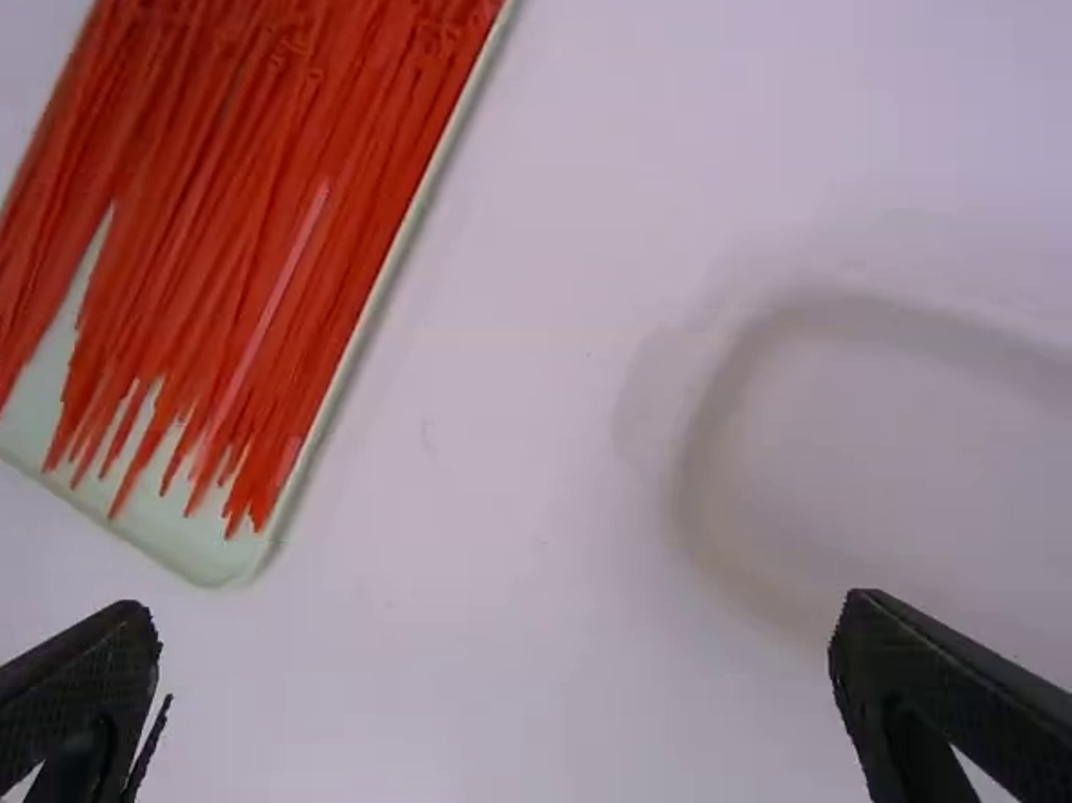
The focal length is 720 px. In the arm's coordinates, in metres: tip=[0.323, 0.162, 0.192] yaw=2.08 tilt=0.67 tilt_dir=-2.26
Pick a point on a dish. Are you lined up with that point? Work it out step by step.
Dish: pixel (891, 460)
Going straight down, the gripper lands at: (647, 533)
Gap right in the picture ≈ 0.099 m
Gap up in the picture ≈ 0.030 m
Picture right, in the arm's axes = (cos(yaw), sin(yaw)) = (cos(2.08), sin(2.08)) = (-0.487, 0.873)
Picture up, in the arm's axes = (-sin(yaw), cos(yaw)) = (-0.873, -0.487)
Move = gap right × picture right + gap up × picture up = 0.099 × (-0.487, 0.873) + 0.030 × (-0.873, -0.487) = (-0.074, 0.072) m
Goal = tip + move = (0.323, 0.162) + (-0.074, 0.072) = (0.249, 0.234) m
Length of the move = √((-0.074)² + 0.072²) = 0.103 m
Lined up (within 0.02 m)? 0.103 ≥ 0.02, so no
